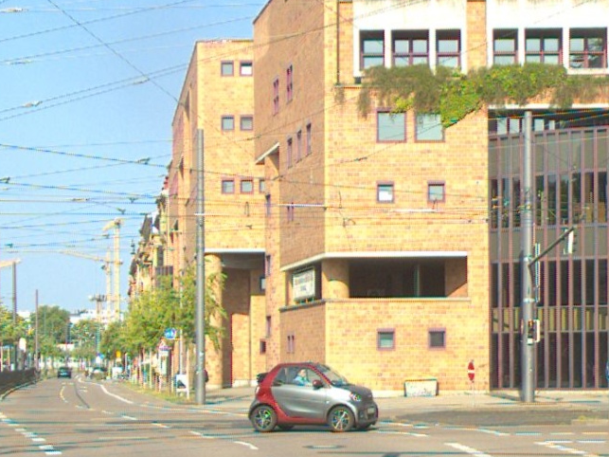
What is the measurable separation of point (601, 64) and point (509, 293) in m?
11.5

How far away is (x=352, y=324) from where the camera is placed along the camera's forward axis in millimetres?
72365

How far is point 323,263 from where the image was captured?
7427cm

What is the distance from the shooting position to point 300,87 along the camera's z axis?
7884cm

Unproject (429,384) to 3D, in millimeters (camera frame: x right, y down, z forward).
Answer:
(5776, 6856, 70425)

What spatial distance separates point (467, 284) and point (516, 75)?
9.65m

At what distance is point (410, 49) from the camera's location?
244ft

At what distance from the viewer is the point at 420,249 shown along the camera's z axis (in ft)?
237

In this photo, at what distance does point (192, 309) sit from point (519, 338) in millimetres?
16376

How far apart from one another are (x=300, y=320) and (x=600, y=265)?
1562 centimetres

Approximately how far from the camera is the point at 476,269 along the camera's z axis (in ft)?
236

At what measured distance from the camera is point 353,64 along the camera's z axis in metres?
74.3

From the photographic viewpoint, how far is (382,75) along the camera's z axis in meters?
73.0

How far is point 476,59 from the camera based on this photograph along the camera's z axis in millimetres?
73912

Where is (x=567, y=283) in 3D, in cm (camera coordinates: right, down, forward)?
(1217, 241, 7014)

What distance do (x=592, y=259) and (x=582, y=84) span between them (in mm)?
8077

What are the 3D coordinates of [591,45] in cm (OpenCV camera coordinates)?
(1423, -867, 7579)

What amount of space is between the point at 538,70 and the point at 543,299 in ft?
34.0
